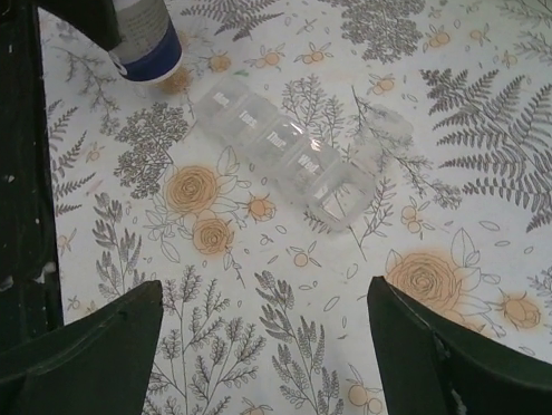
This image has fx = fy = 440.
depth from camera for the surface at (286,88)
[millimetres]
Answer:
Its depth is about 346 millimeters.
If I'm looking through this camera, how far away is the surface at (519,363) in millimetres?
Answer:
80 millimeters, roughly.
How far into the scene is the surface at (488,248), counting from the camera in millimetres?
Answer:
It's 269 millimeters away.
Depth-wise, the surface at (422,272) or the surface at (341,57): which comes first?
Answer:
It's the surface at (422,272).
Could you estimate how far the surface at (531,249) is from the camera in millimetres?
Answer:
265 millimeters, roughly.
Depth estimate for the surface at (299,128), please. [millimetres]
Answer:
Estimated at 300 millimeters.
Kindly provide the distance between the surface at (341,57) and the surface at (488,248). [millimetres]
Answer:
Roughly 182 millimeters in a straight line.
